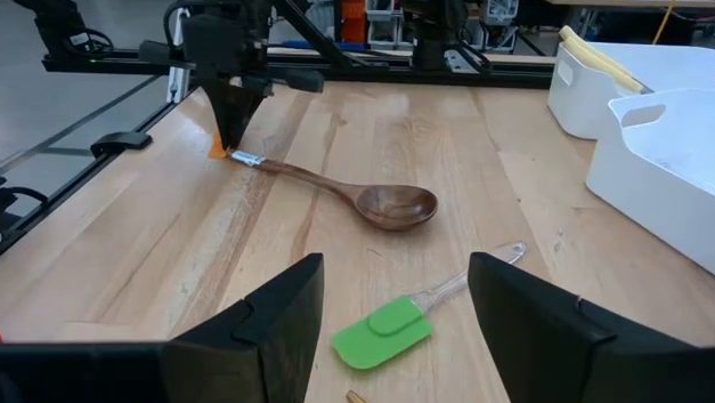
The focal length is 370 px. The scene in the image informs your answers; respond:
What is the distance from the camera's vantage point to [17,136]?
2.060m

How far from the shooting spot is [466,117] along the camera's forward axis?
1.610 ft

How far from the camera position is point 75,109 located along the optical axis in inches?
93.12

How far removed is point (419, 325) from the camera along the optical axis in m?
0.228

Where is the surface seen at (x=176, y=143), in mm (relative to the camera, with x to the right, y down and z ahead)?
(-208, -67, 424)

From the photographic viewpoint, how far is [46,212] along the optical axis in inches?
12.56

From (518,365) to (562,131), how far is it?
1.499 feet

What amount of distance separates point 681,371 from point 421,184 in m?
0.322

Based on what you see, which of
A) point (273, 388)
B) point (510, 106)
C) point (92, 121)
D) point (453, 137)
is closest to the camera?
point (273, 388)

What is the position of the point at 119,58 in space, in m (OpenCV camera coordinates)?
(-0.397, -0.237, 0.614)

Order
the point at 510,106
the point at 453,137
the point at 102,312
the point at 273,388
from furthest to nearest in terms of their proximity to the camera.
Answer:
the point at 510,106
the point at 453,137
the point at 102,312
the point at 273,388

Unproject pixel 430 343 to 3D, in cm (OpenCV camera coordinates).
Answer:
(4.5, 8.7, 22.4)

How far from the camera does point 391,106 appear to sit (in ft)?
1.691

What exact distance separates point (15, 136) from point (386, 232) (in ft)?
8.653

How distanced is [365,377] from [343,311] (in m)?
0.047

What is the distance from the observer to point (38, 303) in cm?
24.4

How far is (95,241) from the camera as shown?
0.293 meters

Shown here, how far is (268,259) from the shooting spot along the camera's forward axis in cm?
27.9

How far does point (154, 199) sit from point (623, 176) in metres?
0.419

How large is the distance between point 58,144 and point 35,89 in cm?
104.4

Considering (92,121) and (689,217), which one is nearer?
(689,217)

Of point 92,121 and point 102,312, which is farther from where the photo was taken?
point 92,121
